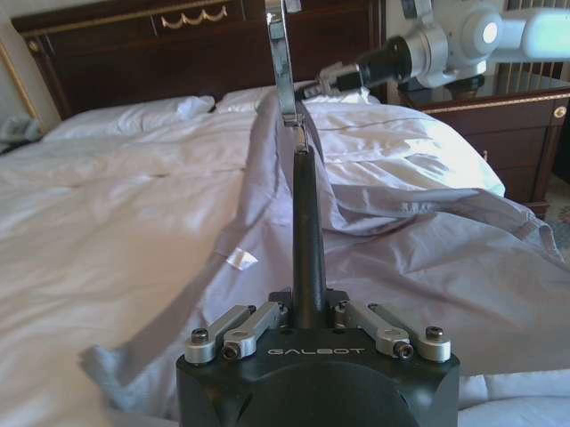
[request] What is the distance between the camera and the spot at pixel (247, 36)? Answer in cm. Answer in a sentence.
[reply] Relative to the camera, the spot at pixel (247, 36) sits at a depth of 182.1 centimeters.
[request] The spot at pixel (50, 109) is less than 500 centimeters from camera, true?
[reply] Yes.
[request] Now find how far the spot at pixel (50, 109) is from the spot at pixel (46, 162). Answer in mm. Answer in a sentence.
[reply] The distance from the spot at pixel (46, 162) to the spot at pixel (50, 109) is 1227 millimeters.
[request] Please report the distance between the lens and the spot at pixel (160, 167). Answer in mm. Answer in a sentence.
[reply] In camera coordinates, the spot at pixel (160, 167) has a depth of 1076 millimeters.
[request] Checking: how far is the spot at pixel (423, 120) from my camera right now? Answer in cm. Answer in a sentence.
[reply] Seen from the camera, the spot at pixel (423, 120) lies at a depth of 105.7 centimeters.
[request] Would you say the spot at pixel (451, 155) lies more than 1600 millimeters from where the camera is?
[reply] No.
